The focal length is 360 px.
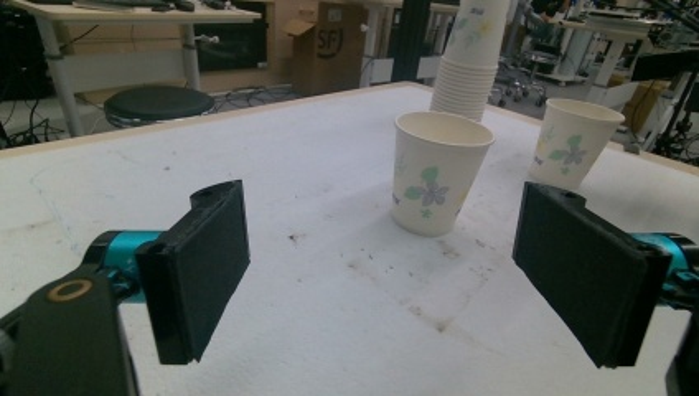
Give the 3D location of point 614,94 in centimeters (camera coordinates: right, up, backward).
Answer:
(176.3, 68.6, -236.7)

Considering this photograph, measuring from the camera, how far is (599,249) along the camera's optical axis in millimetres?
72

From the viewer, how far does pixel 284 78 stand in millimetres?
2931

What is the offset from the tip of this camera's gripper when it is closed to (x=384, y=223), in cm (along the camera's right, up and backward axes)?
(1.9, -1.4, -17.9)

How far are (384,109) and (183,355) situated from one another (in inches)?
20.79

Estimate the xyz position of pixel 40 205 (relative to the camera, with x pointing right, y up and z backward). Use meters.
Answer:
(-0.230, -0.006, -0.264)

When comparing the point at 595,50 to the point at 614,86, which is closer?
the point at 614,86

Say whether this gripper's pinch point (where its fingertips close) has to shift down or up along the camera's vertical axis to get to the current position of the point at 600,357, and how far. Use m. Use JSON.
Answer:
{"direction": "down", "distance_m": 0.025}

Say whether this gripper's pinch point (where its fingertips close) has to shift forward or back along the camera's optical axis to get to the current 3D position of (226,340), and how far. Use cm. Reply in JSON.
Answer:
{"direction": "forward", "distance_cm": 7.1}

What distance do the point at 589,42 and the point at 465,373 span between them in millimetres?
4460

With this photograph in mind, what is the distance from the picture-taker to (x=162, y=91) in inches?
46.92

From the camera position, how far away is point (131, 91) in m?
1.153

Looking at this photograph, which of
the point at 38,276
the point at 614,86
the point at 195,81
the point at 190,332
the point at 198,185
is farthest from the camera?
the point at 614,86

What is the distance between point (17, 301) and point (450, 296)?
0.811 feet

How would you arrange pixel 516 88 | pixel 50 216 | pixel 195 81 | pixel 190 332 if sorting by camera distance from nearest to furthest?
pixel 190 332 → pixel 50 216 → pixel 195 81 → pixel 516 88

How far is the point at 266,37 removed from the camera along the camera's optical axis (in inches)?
109.04

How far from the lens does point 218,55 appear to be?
2.580m

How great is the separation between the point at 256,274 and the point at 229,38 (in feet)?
9.100

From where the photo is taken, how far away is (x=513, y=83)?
3.521 metres

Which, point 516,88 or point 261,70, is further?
point 516,88

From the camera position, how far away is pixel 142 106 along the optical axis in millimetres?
1055

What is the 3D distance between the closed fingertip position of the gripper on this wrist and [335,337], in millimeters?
107

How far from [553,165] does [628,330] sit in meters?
0.354

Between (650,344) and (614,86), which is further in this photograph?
(614,86)

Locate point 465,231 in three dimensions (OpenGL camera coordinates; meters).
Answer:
(0.095, -0.028, -0.294)

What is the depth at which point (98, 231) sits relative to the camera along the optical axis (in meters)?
0.246

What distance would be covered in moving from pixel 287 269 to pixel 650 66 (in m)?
0.374
